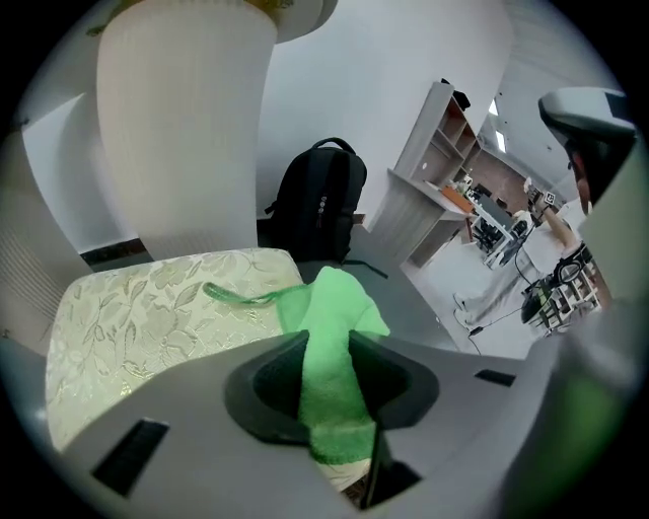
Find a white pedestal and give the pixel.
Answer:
[183,122]

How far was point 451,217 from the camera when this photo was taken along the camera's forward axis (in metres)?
0.762

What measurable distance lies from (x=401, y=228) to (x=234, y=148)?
949 millimetres

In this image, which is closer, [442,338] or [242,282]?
[242,282]

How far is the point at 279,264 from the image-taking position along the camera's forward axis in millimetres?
161

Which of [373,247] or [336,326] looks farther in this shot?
[373,247]

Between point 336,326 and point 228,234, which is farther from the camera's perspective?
point 228,234

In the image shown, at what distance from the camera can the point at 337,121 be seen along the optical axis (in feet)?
1.642

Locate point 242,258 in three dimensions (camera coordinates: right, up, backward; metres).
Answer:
(-0.087, -0.001, -0.148)

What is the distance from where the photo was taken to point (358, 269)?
77.0cm

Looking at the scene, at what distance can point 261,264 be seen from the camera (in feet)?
0.498

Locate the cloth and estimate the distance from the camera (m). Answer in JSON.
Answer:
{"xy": [340, 299], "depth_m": 0.121}

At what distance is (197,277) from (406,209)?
3.287 ft

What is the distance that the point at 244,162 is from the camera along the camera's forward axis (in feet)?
0.686

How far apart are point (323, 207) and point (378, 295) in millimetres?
474

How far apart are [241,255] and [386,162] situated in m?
0.939

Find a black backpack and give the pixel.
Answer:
[320,208]

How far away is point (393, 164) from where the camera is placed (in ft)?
2.615

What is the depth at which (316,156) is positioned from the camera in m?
0.412

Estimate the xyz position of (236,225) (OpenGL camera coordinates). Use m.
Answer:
(-0.174, 0.063, -0.271)
